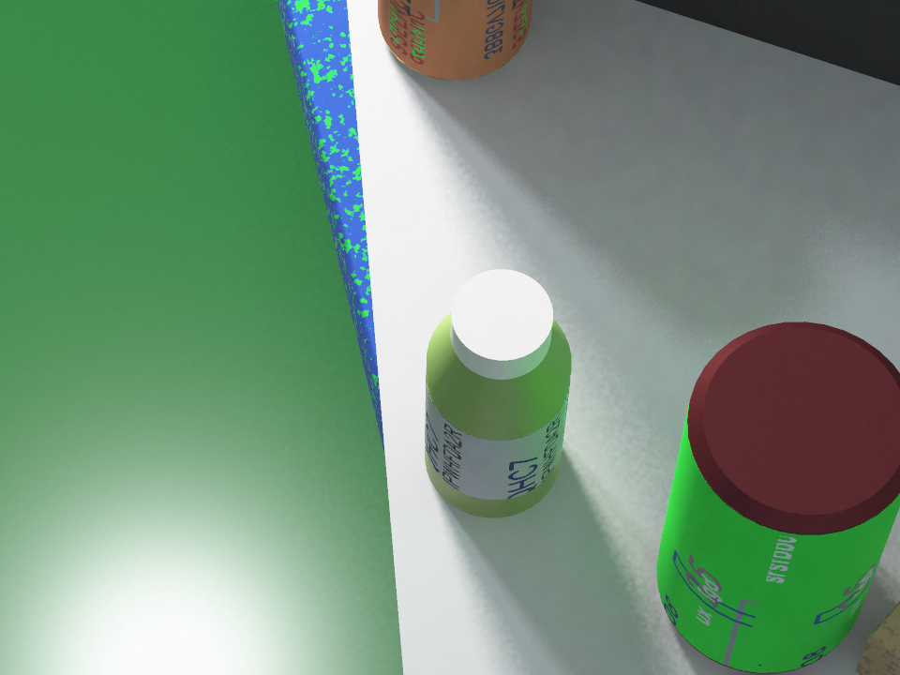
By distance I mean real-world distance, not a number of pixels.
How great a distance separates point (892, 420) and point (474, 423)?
0.424 ft

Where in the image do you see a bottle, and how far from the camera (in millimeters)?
(496, 397), 900 millimeters

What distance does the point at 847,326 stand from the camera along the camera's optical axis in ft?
3.290

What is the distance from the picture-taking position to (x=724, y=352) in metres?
0.864

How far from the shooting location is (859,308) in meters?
1.006

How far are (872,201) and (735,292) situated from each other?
0.059m

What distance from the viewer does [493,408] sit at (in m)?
0.903

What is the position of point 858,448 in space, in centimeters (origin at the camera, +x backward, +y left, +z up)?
(-84.9, -11.5, -3.1)

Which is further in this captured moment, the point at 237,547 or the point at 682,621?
the point at 237,547

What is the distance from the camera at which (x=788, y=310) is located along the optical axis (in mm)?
1005

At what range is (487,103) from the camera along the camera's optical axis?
3.407 feet

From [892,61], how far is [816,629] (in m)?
0.221

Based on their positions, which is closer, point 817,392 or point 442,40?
point 817,392

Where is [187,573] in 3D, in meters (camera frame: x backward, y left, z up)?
(-1.831, 0.159, -0.143)

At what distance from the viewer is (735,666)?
3.090 ft

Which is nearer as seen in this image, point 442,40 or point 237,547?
point 442,40

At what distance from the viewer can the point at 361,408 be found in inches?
74.05

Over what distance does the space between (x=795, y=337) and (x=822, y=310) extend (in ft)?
0.470
